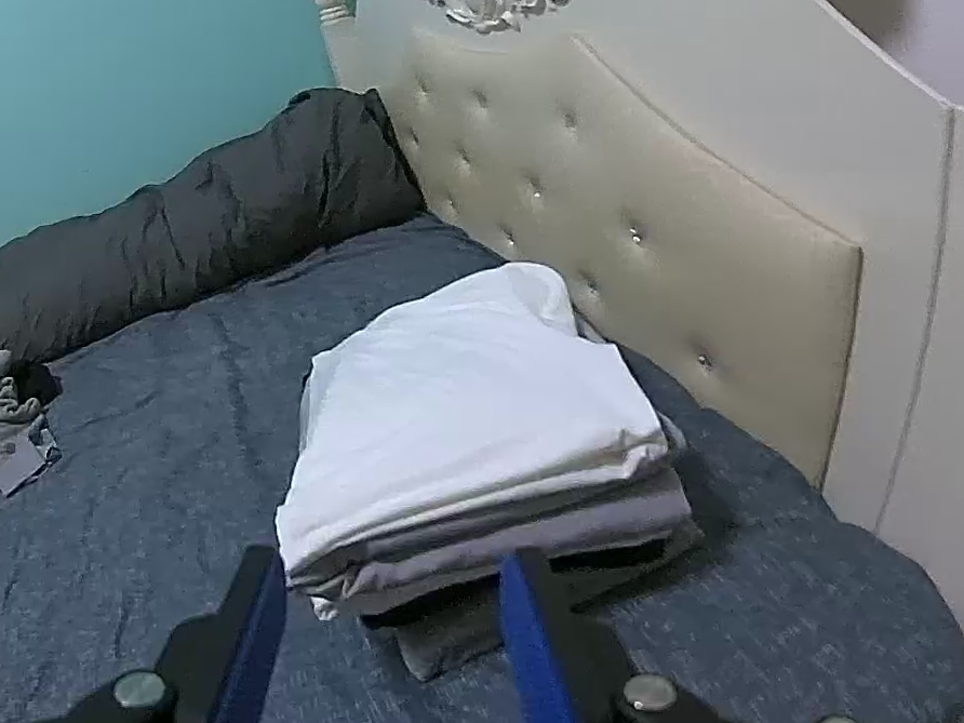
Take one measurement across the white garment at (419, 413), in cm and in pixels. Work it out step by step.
Real size ≈ 24.4 cm
Endpoints: (301, 448), (620, 356)
Apparent size = √((620 - 301)² + (448 - 356)²) = 332 px
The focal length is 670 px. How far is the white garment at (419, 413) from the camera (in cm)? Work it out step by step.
Depth = focal length · real size / apparent size = 670 · 24.4 / 332 = 49.2 cm
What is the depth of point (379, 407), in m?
0.502
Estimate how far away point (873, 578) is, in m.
0.395
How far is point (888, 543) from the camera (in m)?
0.421
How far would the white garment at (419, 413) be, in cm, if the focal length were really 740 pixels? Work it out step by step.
Depth = focal length · real size / apparent size = 740 · 24.4 / 332 = 54.4 cm
